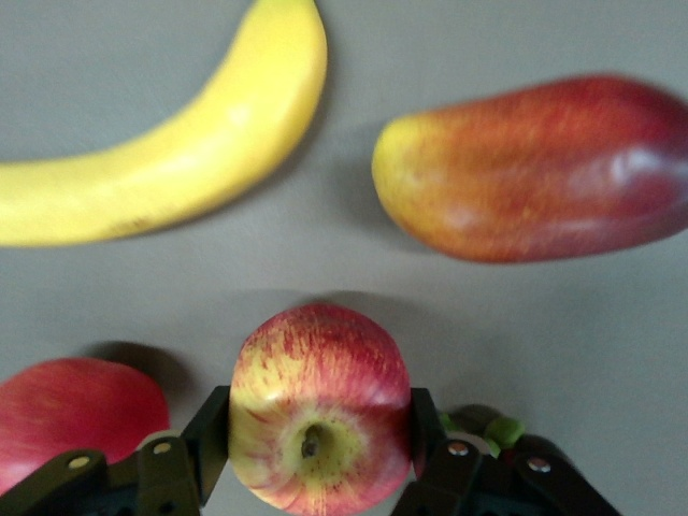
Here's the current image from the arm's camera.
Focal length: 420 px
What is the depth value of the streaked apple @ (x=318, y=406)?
132 millimeters
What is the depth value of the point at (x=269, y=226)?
195 millimeters
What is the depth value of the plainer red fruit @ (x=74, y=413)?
158 millimeters
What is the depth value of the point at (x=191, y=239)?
198 millimeters
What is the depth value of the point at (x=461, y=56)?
176 millimeters
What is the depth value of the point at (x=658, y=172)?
128 millimeters
